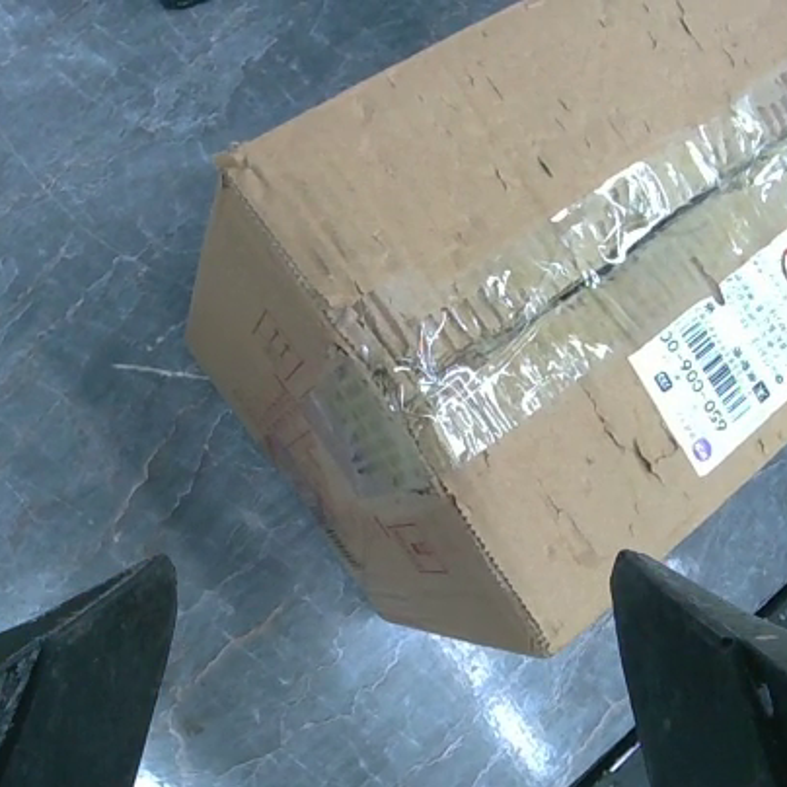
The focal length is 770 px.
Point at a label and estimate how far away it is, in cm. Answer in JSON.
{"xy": [749, 345], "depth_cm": 28.0}
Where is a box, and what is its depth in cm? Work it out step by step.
Position in the image: (540, 283)
Opposite edges: (415, 58), (729, 494)
Size in the image = sqrt((729 - 415)^2 + (494 - 58)^2) = 537 px
Actual size: about 18.4 cm
Depth = focal length * actual size / size in the image = 770 * 18.4 / 537 = 26.4 cm
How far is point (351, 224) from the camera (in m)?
0.233
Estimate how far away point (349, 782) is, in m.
0.401
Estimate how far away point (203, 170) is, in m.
0.414
